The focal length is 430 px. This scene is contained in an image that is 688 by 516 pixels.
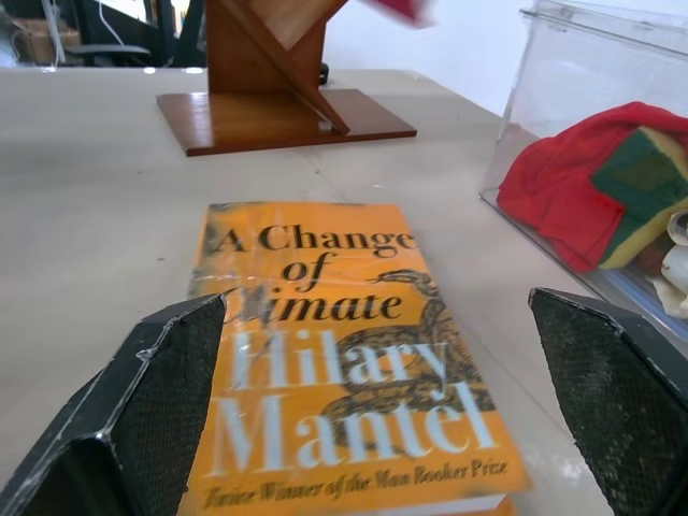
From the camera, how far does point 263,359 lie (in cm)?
21.3

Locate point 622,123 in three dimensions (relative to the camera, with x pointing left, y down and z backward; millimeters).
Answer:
(-202, -97, -296)

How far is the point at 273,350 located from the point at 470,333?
0.135 m

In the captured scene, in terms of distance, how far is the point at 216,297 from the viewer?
0.098 m

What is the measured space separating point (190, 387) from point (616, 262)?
33.3 cm

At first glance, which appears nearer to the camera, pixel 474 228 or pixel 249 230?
pixel 249 230

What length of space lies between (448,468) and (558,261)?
0.243 m

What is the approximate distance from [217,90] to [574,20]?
435 mm

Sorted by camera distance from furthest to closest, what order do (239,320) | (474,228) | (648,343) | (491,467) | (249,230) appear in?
(474,228), (249,230), (239,320), (491,467), (648,343)

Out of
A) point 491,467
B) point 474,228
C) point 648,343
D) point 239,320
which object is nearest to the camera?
point 648,343

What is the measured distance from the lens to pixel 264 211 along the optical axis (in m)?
0.319

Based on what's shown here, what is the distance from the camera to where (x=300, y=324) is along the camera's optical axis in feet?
0.769

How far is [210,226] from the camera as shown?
0.989 ft

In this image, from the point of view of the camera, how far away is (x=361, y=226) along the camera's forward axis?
0.314m

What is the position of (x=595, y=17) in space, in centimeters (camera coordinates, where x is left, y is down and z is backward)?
(-18.2, -17.1, -29.6)

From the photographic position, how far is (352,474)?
0.570ft

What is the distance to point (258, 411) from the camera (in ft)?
0.626

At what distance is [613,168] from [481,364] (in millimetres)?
179

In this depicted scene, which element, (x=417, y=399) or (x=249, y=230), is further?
(x=249, y=230)

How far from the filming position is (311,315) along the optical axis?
240mm

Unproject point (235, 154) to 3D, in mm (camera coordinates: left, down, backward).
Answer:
(110, -112, -452)

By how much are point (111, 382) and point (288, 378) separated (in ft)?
0.485
